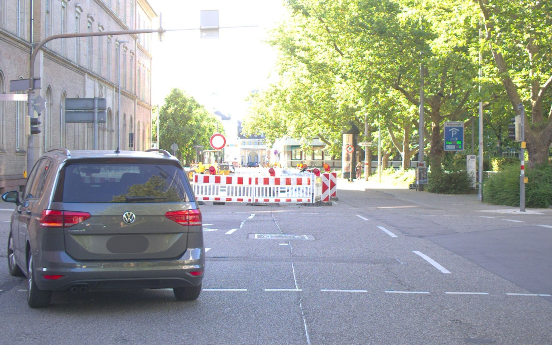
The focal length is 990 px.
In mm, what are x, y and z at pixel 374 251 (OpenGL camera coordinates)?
(1642, -1345, -16109)

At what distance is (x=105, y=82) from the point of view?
5226 cm

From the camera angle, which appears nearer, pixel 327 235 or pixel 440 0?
pixel 327 235

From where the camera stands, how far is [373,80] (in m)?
60.6

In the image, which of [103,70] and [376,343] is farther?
[103,70]

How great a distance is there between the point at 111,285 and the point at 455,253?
28.4 feet

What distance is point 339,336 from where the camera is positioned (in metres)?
8.50

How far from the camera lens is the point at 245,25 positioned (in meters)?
30.2

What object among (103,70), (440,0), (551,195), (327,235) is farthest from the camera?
(103,70)

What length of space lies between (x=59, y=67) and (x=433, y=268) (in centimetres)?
3011

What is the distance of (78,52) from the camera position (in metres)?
45.4

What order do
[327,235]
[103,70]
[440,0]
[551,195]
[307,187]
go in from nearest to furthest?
1. [327,235]
2. [551,195]
3. [440,0]
4. [307,187]
5. [103,70]

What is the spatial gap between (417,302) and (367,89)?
52498 millimetres

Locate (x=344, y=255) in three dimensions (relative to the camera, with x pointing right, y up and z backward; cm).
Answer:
(110, -133, -1538)

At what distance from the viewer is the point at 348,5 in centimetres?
5538

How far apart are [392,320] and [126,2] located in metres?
53.9

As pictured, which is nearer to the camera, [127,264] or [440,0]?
[127,264]

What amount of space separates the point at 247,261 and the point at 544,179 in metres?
22.1

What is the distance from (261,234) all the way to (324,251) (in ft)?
12.0

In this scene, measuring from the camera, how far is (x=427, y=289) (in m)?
11.8

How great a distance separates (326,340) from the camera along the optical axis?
27.4 ft

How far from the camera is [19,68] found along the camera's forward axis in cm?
3591

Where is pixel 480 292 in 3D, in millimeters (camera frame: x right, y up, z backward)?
(2419, -1441, -11544)
